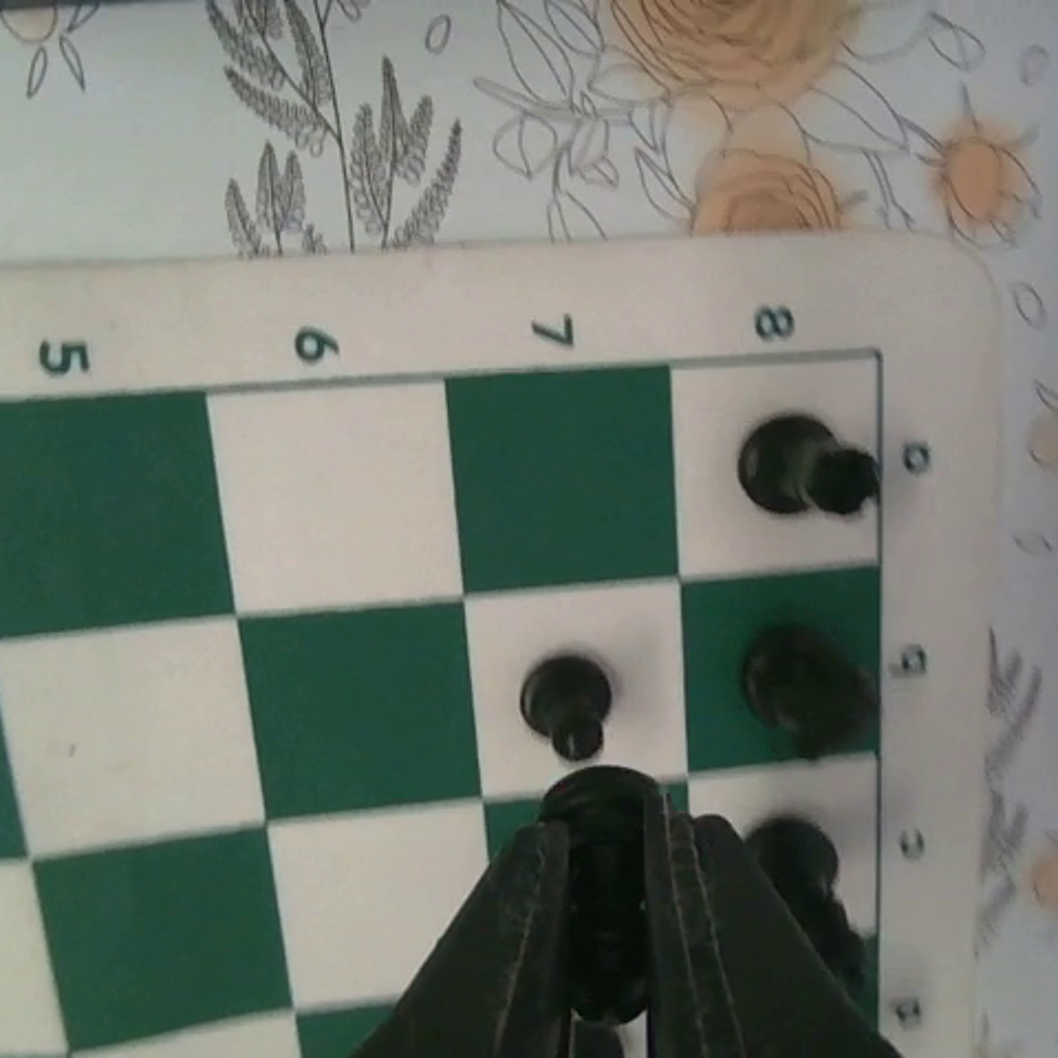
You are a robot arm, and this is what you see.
What's the black pawn at column 565, row 699's width? 1.5 centimeters
What depth would a depth sensor at the camera report for the board at column 150, row 534? 15.0 centimeters
